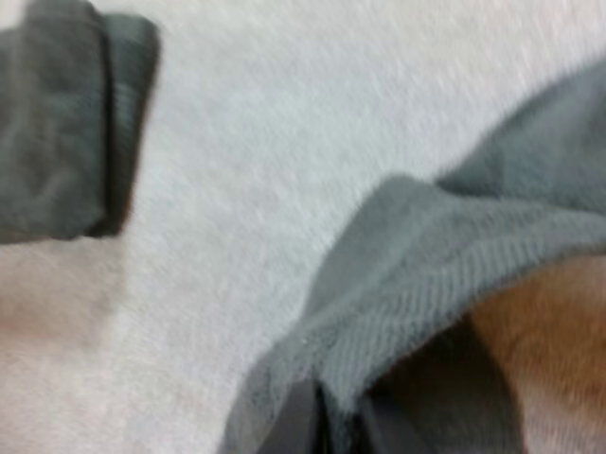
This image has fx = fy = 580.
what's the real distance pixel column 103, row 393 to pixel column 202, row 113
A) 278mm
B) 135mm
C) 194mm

C)

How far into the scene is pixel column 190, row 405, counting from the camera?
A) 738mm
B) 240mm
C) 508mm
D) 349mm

D)

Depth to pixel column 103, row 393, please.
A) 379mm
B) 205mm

A)

